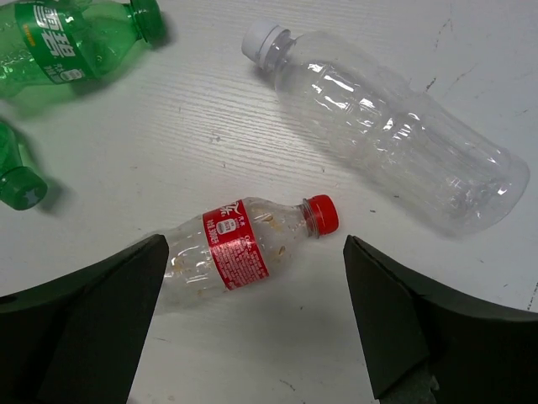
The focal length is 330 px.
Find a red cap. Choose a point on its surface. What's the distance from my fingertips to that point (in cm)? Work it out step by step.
Where the fingertips would meet: at (255, 243), depth ≈ 14.9 cm
Red cap: at (322, 206), depth ≈ 24.0 cm
Ahead = object depth - fingertip depth = 24.0 - 14.9 = 9.1 cm
Right of the fingertips ≈ 4.5 cm
Down from the fingertips ≈ -1.7 cm
Straight-line distance = sqrt(ahead^2 + right^2 + down^2) = sqrt(9.1^2 + 4.5^2 + (-1.7)^2) = 10.3 cm
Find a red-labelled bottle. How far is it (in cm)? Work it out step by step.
Location: (238, 244)
Opposite edges: (231, 204), (257, 279)
Size in pixels = sqrt((257 - 231)^2 + (279 - 204)^2) = 79 px
True size ≈ 5.6 cm
Distance = focal length * true size / size in pixels = 330 * 5.6 / 79 = 23.4 cm
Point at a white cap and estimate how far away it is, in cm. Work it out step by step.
Location: (258, 39)
Opposite edges: (250, 58), (271, 21)
Size in pixels = sqrt((271 - 250)^2 + (58 - 21)^2) = 43 px
True size ≈ 2.9 cm
Distance = focal length * true size / size in pixels = 330 * 2.9 / 43 = 22.3 cm
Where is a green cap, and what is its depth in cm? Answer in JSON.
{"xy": [23, 188], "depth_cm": 24.6}
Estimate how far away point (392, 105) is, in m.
0.26
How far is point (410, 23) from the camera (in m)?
0.26
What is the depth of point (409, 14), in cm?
25.9
